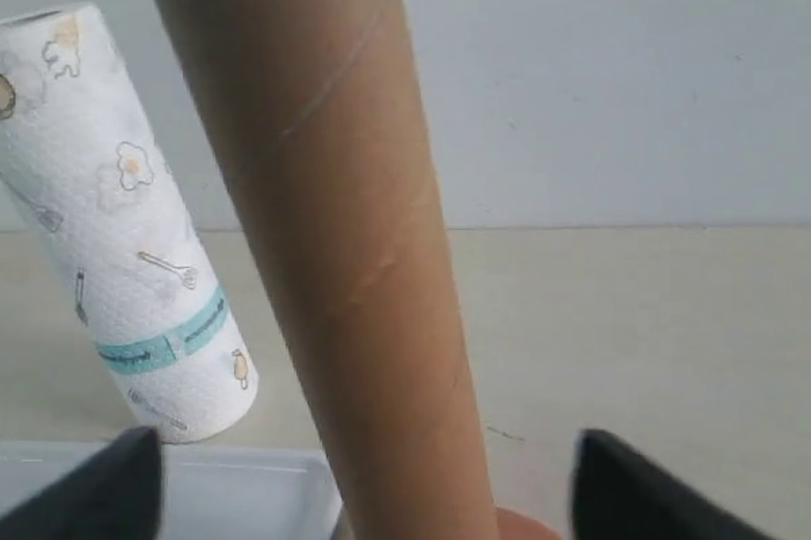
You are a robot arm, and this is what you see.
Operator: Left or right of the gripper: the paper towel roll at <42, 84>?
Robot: left
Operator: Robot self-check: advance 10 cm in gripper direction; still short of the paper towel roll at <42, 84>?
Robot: yes
